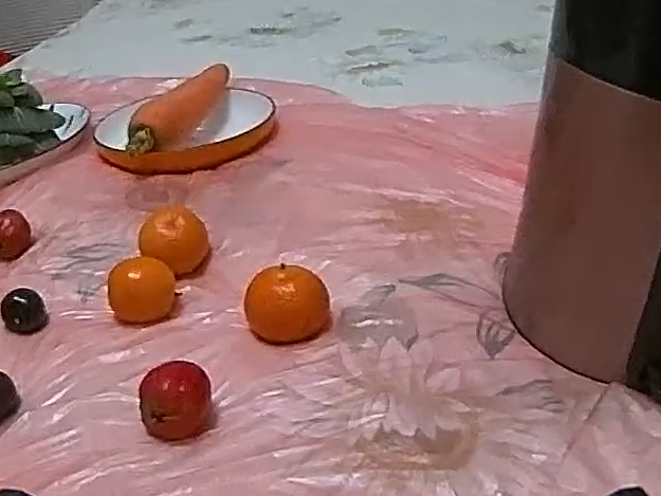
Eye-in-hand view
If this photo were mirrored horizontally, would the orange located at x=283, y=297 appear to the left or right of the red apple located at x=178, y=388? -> left
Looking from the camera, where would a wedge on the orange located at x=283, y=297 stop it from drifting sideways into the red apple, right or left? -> left
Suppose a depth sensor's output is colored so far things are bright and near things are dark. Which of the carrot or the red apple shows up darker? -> the red apple
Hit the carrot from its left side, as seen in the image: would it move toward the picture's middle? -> yes
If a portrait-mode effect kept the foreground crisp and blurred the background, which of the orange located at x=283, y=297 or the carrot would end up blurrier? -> the carrot
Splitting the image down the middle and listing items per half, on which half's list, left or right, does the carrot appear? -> left
